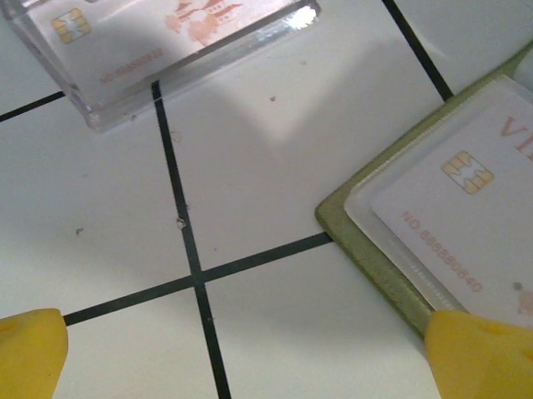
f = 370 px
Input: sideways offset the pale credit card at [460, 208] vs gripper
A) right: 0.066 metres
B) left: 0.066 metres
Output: A
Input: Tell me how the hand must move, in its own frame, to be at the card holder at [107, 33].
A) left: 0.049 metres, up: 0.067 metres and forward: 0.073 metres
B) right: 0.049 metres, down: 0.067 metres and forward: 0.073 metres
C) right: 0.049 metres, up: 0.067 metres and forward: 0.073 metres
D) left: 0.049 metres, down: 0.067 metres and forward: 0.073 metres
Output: A
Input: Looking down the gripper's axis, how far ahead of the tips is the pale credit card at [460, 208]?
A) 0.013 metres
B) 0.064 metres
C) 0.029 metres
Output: C
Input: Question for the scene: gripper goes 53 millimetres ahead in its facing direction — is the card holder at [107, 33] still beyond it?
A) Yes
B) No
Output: A
